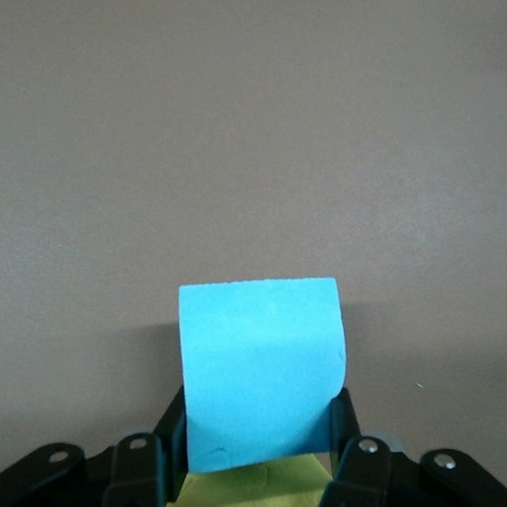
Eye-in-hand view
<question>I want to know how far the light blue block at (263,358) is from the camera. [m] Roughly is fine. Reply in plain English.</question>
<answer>Relative to the camera, the light blue block at (263,358) sits at a depth of 0.14 m.</answer>
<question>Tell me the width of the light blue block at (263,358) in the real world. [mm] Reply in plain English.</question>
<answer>Measured across, the light blue block at (263,358) comes to 53 mm.</answer>
